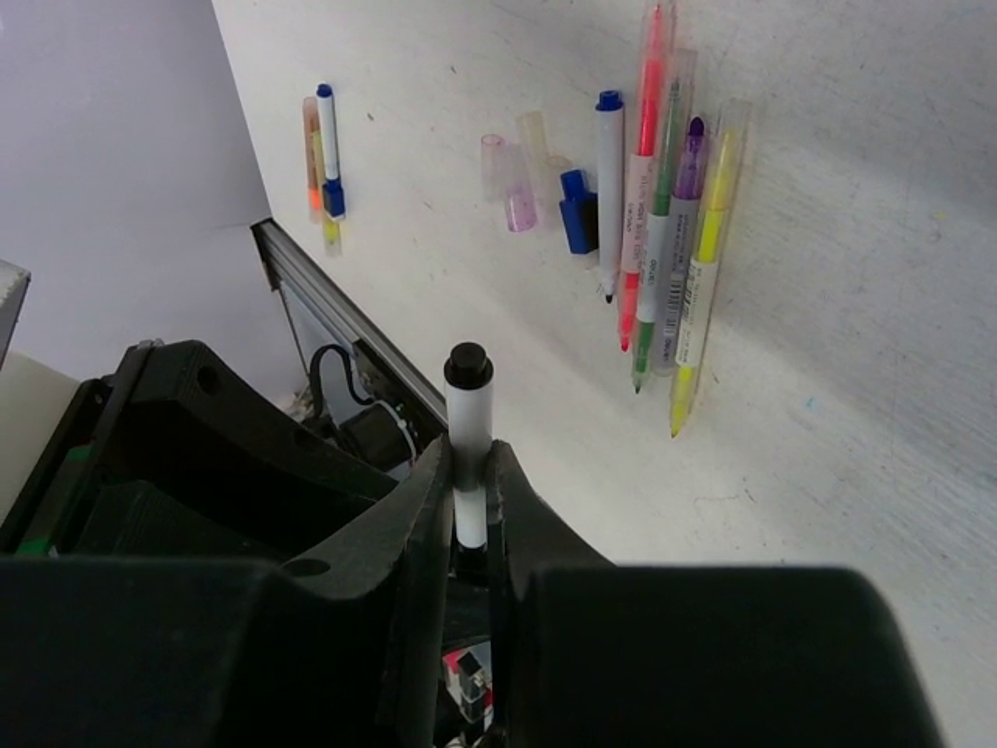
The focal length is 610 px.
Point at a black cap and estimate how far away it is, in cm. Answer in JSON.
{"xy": [469, 370], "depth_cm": 11.9}
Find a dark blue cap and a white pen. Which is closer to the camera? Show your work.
Dark blue cap: pixel (580, 206), depth ≈ 24.9 cm
White pen: pixel (611, 100), depth ≈ 21.6 cm
Compare the depths: 21.6 < 24.9
Closer to the camera: white pen
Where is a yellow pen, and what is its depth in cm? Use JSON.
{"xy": [732, 128], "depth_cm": 18.7}
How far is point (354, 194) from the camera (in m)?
0.45
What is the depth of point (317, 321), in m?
0.72
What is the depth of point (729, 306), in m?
0.23
